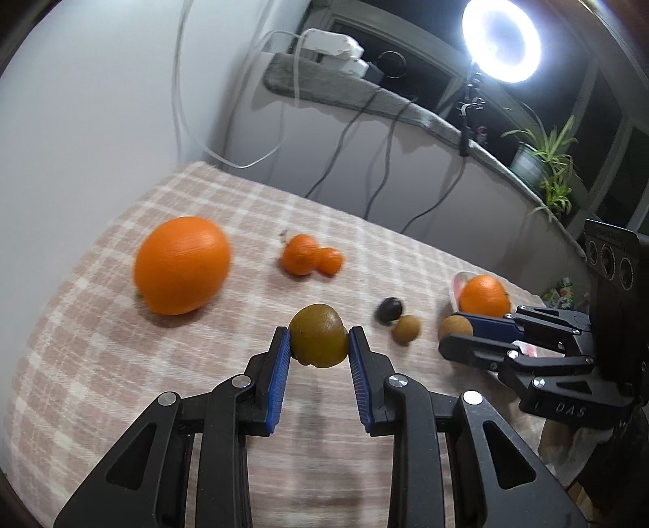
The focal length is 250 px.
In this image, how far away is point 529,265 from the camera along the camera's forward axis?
2.002 ft

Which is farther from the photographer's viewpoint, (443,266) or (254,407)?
(443,266)

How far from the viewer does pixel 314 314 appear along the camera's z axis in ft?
0.397

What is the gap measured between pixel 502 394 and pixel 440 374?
0.346 feet

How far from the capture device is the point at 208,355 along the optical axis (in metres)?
0.146

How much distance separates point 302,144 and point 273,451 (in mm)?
487

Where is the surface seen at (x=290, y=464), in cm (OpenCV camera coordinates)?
(-1.7, 11.5, 11.4)

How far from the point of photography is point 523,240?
550 millimetres

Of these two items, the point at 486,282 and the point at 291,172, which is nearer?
the point at 486,282

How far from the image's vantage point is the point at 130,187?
0.197 m

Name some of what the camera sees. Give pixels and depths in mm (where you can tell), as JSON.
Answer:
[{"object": "greenish-brown kiwi", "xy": [319, 334], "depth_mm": 114}, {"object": "ring light", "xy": [501, 41]}, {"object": "potted plant", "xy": [547, 162]}, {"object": "pink checked tablecloth", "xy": [121, 365], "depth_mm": 112}, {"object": "grey ledge", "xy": [365, 94], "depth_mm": 367}, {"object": "small brown fruit", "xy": [405, 328], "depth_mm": 207}]

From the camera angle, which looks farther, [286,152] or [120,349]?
[286,152]

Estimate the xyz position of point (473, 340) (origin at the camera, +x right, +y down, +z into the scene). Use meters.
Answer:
(0.092, 0.042, 0.124)

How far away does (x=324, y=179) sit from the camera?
1.648ft

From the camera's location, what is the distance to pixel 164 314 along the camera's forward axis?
14.1 cm

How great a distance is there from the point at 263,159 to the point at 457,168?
0.418 meters

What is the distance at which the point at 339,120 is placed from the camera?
413 millimetres

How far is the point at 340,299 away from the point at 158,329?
0.157m
